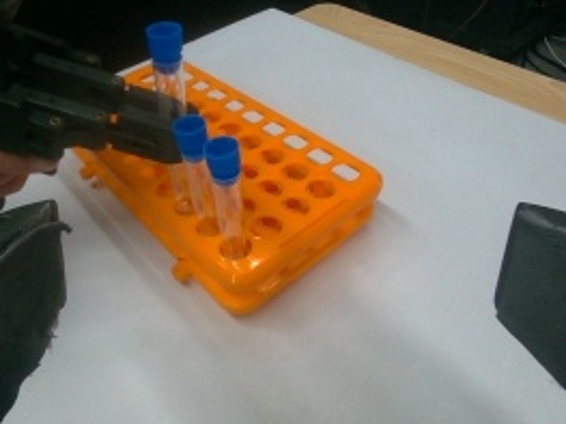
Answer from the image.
Find the distance between pixel (554, 401) and the camera. Measure in mm. Digits only. Answer: 247
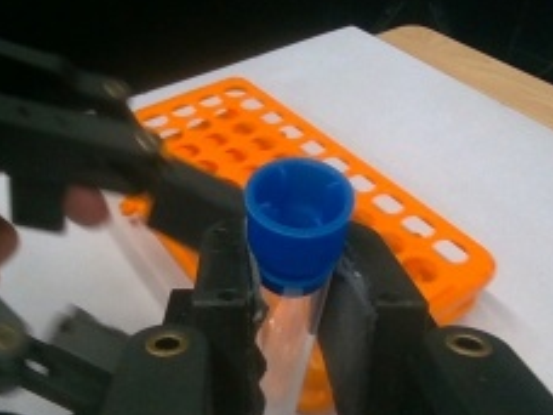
Find the distance between pixel (292, 35) and the camera. Measure in mm. Digits only. Answer: 1419
